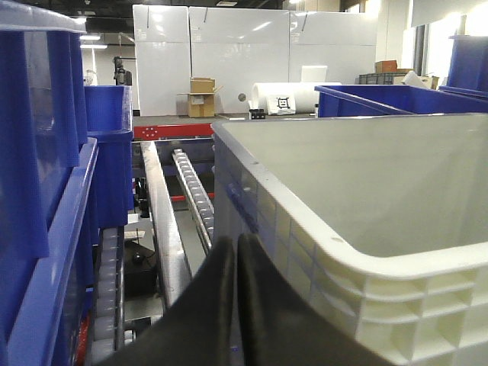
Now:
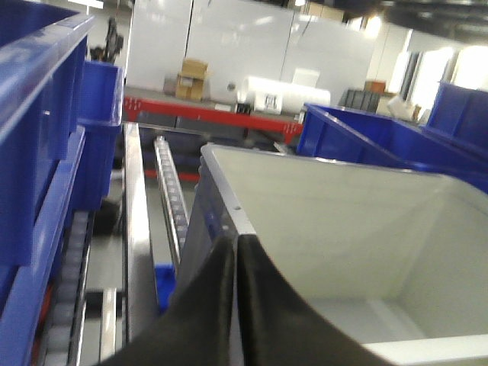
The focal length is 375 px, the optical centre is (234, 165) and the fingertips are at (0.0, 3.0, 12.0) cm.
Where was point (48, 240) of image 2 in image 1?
[66, 236]
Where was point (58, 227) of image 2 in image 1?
[76, 223]
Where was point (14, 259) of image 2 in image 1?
[30, 250]
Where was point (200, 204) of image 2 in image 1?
[220, 181]
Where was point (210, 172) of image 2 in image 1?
[222, 142]
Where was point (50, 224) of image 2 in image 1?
[67, 220]
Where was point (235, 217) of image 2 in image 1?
[254, 170]
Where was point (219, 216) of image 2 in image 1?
[239, 181]
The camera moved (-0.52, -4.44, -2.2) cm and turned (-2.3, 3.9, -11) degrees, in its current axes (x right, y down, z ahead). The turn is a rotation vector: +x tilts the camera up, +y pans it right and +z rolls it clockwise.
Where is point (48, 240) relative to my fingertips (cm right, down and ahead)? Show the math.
Same point in image 1: (66, 236)
Lens distortion: small
Corrected for the turn = (66, 236) rotated by (2.3, -3.9, 11) degrees = (26, 186)
Shift in y = 186 - 240 = -54 px
Pixels from centre = 186 - 165 = 21 px
Depth = (focal length * move down - pixels from centre * move ahead) / shift = (375 * (-4.44) - 21 * (-2.2)) / (-54) = (-1665 - (-46.2)) / (-54) = -1618.8 / (-54) = 30.0 cm
Right of the camera = (x - centre x) * depth / focal length = (48 - 234) * 30.0 / 375 = -14.9 cm
Down from the camera = (y - centre y) * depth / focal length = (240 - 165) * 30.0 / 375 = 6.0 cm
From the fingertips = (right, down, depth) - fingertips = (-14.9, 6.0, 30.0) - (0.0, 3.0, 12.0) = (-14.9, 3.0, 18.0) cm
Is that point where the fingertips would close? no
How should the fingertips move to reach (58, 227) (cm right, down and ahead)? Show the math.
Same point in image 1: (76, 223)
Lens distortion: small
Corrected for the turn = (76, 223) rotated by (2.3, -3.9, 11) degrees = (39, 175)
Shift in y = 175 - 227 = -52 px
Pixels from centre = 175 - 165 = 10 px
Depth = (focal length * move down - pixels from centre * move ahead) / shift = (375 * (-4.44) - 10 * (-2.2)) / (-52) = (-1665 - (-22)) / (-52) = -1643 / (-52) = 31.6 cm
Right of the camera = (x - centre x) * depth / focal length = (58 - 234) * 31.6 / 375 = -14.8 cm
Down from the camera = (y - centre y) * depth / focal length = (227 - 165) * 31.6 / 375 = 5.2 cm
From the fingertips = (right, down, depth) - fingertips = (-14.8, 5.2, 31.6) - (0.0, 3.0, 12.0) = (-14.8, 2.2, 19.6) cm
Is that point where the fingertips would close? no
